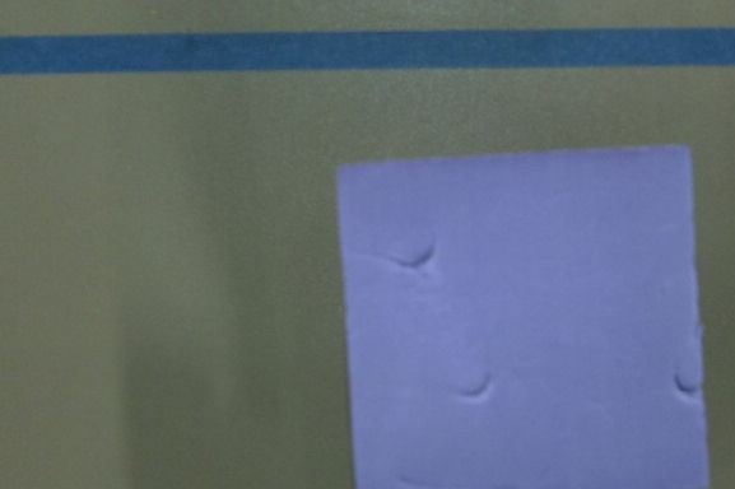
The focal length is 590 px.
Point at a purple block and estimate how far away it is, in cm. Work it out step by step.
Pixel: (524, 325)
Edge pixels: (348, 338), (698, 317)
Size in the image = sqrt((698 - 348)**2 + (338 - 317)**2) = 351 px
Real size ~ 6.0 cm
Distance = focal length * real size / size in the image = 590 * 6.0 / 351 = 10.1 cm
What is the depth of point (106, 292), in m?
0.161
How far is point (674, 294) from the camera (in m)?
0.101
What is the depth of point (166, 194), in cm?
16.0
